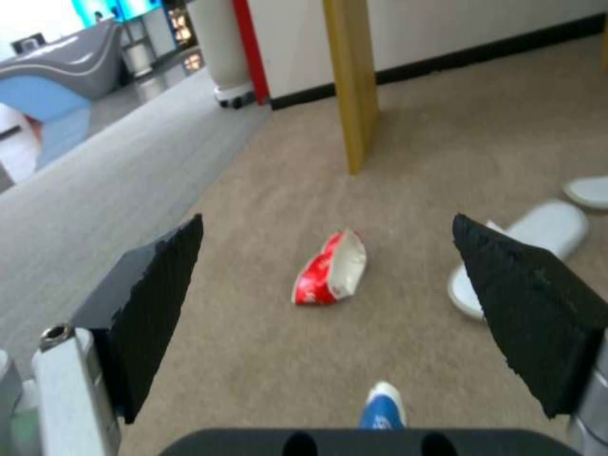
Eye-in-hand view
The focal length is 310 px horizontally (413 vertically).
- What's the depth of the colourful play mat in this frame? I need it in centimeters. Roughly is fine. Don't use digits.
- not in view
